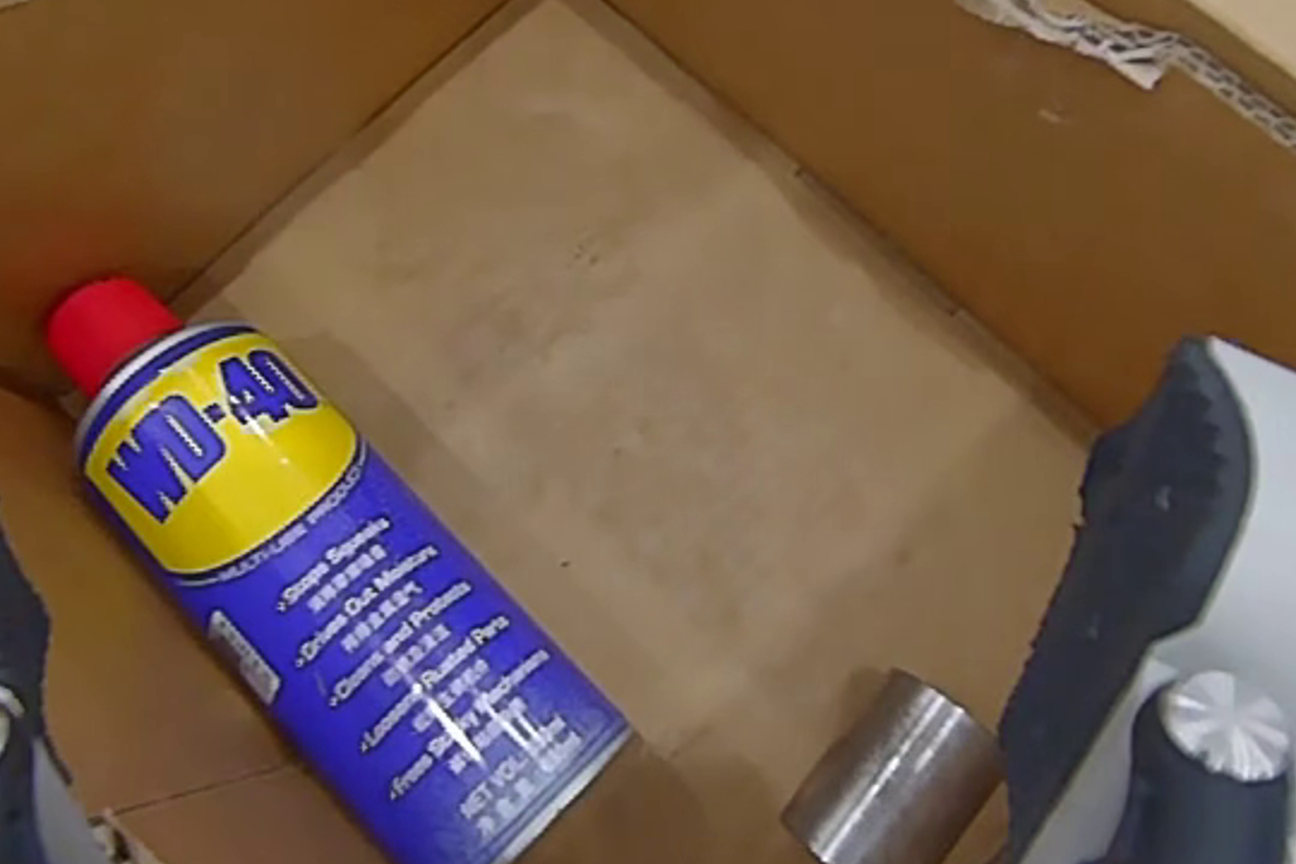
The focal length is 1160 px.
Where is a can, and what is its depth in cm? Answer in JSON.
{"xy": [342, 610], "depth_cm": 27.3}
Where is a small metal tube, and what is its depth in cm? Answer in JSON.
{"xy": [884, 805], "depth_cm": 27.9}
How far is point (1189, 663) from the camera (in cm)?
8.0
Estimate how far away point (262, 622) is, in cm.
27.7
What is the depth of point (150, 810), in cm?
20.5
